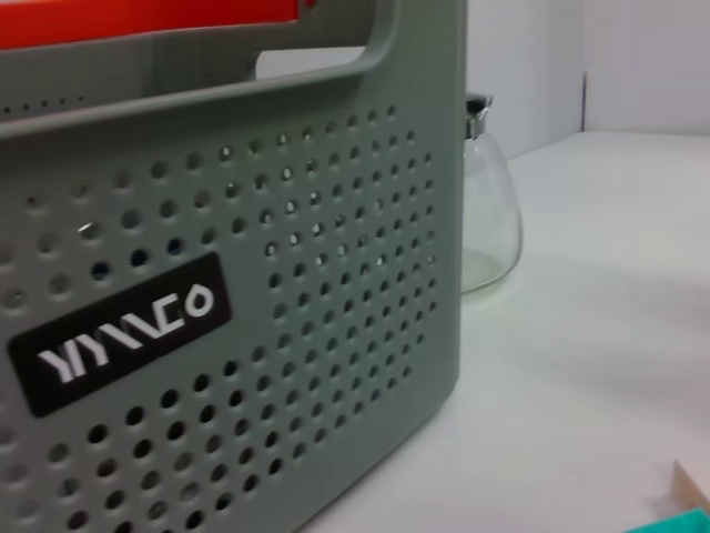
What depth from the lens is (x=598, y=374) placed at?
334mm

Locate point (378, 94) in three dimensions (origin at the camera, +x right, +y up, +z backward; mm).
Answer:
(10, 59, -226)

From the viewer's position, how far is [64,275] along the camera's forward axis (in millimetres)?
159

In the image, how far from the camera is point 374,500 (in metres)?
0.262

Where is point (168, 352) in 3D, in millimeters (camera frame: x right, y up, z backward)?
(-48, -22, -183)

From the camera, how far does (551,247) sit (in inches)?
19.98

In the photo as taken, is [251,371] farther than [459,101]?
No

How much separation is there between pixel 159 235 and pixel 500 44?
2.089ft

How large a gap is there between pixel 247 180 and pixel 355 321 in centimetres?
7.2

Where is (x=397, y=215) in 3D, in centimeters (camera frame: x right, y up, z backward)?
(1.8, 2.0, -24.8)

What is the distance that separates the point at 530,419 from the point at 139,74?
0.304m

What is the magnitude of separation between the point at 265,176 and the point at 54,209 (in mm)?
61

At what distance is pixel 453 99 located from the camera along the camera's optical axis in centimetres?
26.1

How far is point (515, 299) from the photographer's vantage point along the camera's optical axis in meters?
0.425

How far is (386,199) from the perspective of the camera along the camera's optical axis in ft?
0.789

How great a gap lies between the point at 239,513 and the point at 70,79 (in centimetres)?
29.0

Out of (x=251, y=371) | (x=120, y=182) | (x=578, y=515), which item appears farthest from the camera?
(x=578, y=515)

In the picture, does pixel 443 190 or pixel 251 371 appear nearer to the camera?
pixel 251 371

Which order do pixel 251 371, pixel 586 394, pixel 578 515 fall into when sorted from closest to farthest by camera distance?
pixel 251 371
pixel 578 515
pixel 586 394

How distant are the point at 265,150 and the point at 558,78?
2.371ft

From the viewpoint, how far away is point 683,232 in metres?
0.510

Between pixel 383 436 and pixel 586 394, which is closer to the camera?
pixel 383 436

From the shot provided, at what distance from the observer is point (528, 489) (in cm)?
26.1
